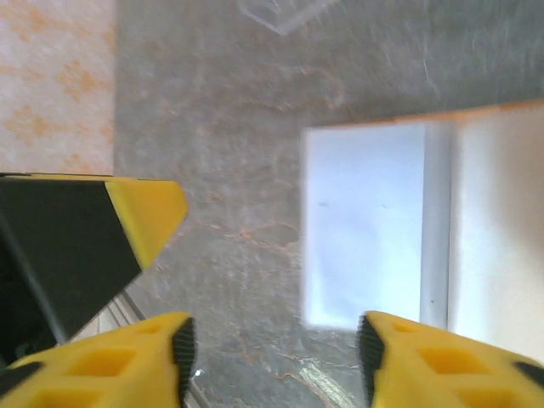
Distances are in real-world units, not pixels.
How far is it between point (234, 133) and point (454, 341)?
21.8cm

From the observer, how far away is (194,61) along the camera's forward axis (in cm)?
29.8

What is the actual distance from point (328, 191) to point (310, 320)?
0.284ft

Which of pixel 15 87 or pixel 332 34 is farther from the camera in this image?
pixel 15 87

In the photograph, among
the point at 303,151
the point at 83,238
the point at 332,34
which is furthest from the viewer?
the point at 303,151

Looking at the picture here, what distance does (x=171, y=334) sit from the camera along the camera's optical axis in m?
0.08

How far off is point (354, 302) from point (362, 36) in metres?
0.14

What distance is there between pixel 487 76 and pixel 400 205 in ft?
0.20

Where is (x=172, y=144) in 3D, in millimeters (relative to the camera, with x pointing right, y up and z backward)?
(-107, 59, -342)

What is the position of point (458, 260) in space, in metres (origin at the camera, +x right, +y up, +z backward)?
(0.075, -0.024, -0.135)

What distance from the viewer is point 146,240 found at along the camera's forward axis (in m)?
0.12

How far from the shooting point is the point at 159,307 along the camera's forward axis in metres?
0.40

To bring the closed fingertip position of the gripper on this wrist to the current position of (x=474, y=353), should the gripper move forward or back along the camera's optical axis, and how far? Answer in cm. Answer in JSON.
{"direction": "back", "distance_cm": 2.7}

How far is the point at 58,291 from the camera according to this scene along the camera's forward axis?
0.11 metres

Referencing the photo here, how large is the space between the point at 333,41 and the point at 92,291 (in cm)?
16.9

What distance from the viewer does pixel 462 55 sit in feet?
0.45

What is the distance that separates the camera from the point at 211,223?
295 millimetres

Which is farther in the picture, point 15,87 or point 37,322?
point 15,87

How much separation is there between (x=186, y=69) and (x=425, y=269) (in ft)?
0.88

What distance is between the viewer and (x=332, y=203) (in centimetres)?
18.2

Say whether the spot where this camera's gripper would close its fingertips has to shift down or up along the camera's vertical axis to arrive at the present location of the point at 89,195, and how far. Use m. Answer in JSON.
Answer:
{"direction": "up", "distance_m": 0.037}

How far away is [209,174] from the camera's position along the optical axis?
292mm

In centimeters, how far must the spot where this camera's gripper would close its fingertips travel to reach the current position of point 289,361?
15.7

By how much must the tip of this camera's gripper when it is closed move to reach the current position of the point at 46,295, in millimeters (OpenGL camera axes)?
(-73, 5, -11)

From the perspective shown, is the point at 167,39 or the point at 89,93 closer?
the point at 167,39

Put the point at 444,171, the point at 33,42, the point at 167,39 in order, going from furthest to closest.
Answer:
1. the point at 33,42
2. the point at 167,39
3. the point at 444,171

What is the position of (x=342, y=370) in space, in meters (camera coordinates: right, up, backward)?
(0.040, -0.100, -0.196)
